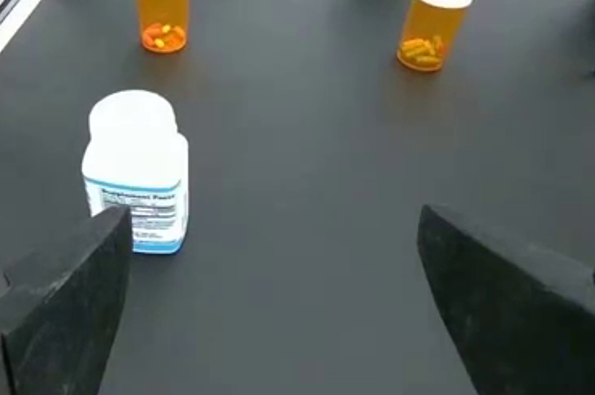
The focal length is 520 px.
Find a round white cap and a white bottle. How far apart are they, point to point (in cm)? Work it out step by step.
Round white cap: at (134, 111), depth ≈ 24.6 cm
White bottle: at (137, 150), depth ≈ 24.3 cm
Difference in the image plane ≈ 1.8 cm
Depth difference = 24.6 − 24.3 = 0.3 cm
Straight-line distance = √(difference in the image plane² + depth difference²) = √(1.8² + 0.3²) = 1.8 cm
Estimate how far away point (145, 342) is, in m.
0.25
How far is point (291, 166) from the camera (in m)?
0.34
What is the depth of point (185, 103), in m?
0.39
